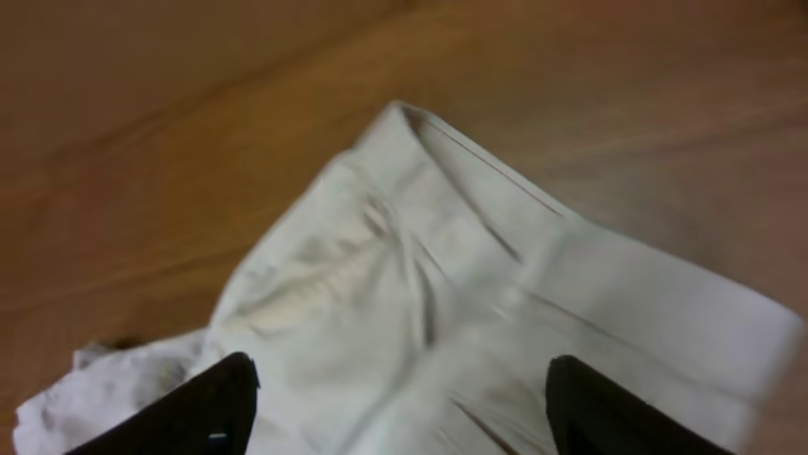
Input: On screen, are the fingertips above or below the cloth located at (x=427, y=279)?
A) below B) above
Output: A)
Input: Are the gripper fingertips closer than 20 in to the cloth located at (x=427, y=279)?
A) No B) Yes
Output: B)
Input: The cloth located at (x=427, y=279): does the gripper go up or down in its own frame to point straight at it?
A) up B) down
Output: B)
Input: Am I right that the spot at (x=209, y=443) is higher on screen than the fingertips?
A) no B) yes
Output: A)
